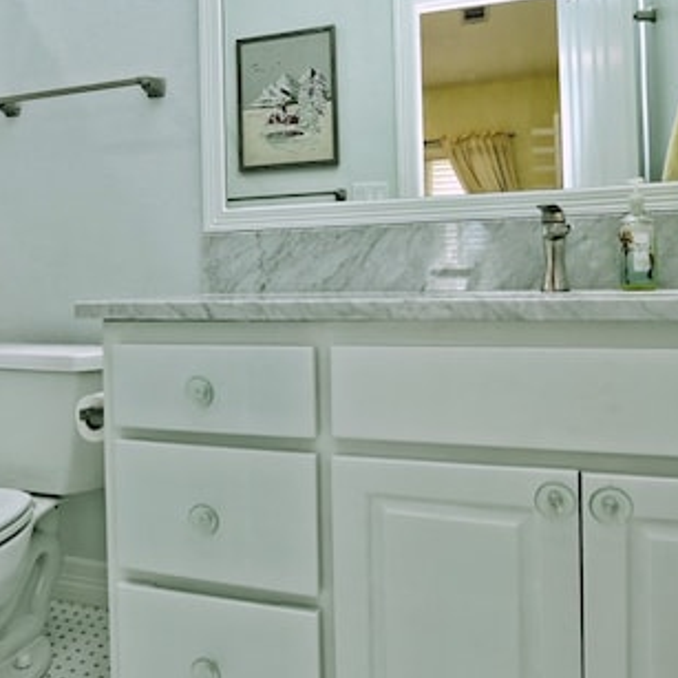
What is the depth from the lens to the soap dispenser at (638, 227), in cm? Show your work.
Opposite edges: (634, 180), (640, 289)
Physical span parallel to the image plane ≈ 20.8 cm
Span in the image = √((640 - 634)² + (289 - 180)²) = 109 px
Focal length ≈ 670 px
Depth = focal length × physical span / span in the image = 670 × 20.8 / 109 = 127.9 cm
